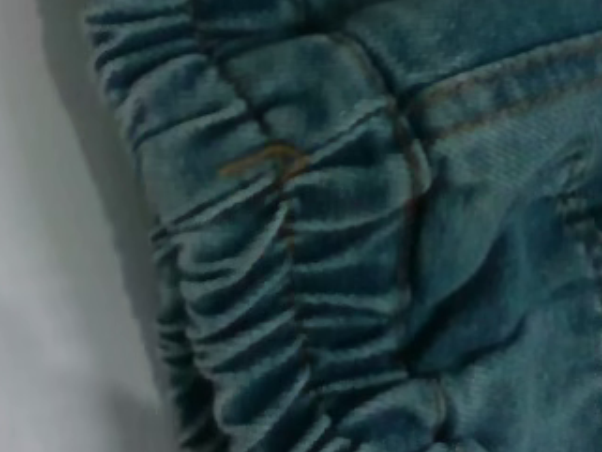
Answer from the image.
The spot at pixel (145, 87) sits 18.8 cm from the camera.
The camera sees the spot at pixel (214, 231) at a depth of 18.7 cm.
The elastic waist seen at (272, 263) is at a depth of 19.2 cm.
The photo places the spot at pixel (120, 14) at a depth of 18.9 cm.
